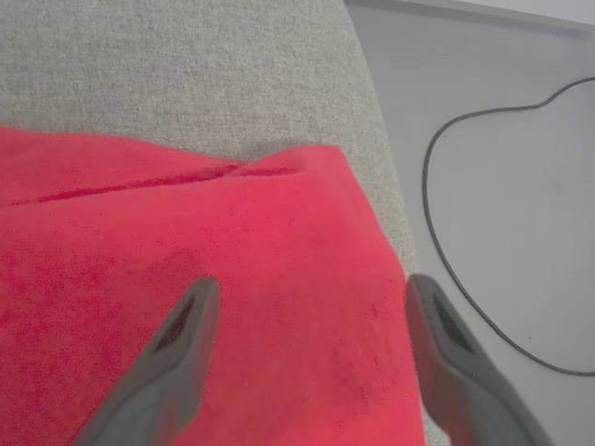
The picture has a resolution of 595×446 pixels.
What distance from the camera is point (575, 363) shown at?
0.59m

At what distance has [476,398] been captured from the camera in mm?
75

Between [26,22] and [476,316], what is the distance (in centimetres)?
54.0

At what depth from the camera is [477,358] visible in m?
0.08

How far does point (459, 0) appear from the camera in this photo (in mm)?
657

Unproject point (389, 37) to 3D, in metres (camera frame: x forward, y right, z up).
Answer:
(0.651, 0.132, 0.268)

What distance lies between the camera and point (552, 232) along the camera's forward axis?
637mm

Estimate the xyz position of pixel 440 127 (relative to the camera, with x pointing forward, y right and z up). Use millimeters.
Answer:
(617, 194, 130)

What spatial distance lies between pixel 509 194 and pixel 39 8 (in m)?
0.60

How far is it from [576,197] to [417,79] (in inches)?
11.65

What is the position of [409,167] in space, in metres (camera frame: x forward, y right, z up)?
(0.592, 0.145, 0.072)

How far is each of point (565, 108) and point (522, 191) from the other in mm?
195

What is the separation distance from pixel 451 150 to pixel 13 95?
1.783ft

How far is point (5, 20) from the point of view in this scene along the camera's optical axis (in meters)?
0.18

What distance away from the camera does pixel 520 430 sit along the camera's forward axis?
0.07 meters

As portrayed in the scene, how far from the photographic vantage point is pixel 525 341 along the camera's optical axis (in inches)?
22.62

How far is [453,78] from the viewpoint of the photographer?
0.65 m

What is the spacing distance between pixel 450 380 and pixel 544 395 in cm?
59.0
